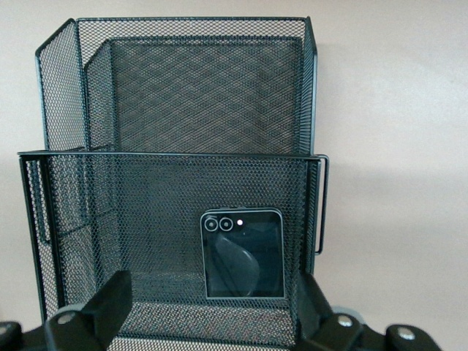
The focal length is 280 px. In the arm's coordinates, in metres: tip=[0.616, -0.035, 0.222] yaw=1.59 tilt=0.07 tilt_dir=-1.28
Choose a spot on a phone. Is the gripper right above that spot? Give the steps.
Phone: at (241, 238)
Where the gripper would land: (229, 232)
Error right in the picture ≈ 0.011 m
Error up in the picture ≈ -0.004 m
Picture right, in the arm's axes = (cos(yaw), sin(yaw)) = (cos(1.59), sin(1.59)) = (-0.019, 1.000)
Picture up, in the arm's axes = (-sin(yaw), cos(yaw)) = (-1.000, -0.019)
Move = error right × picture right + error up × picture up = 0.011 × (-0.019, 1.000) + (-0.004) × (-1.000, -0.019) = (0.004, 0.011) m
Goal = tip + move = (0.616, -0.035) + (0.004, 0.011) = (0.620, -0.024) m
Distance to move = √(0.004² + 0.011²) = 0.012 m
Lined up (within 0.02 m)? 0.012 < 0.02, so yes
